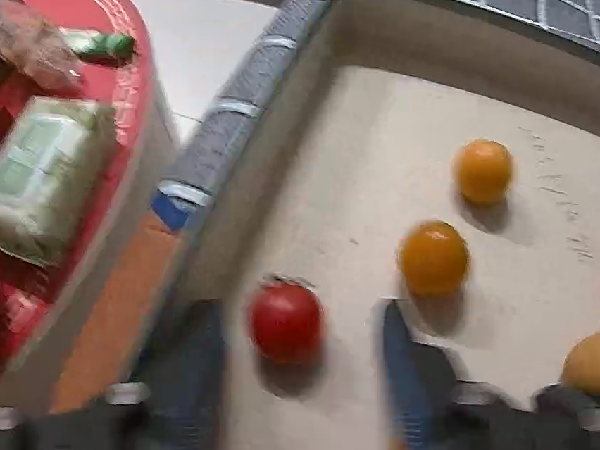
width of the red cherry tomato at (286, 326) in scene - 2 cm
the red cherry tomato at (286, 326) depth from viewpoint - 11 cm
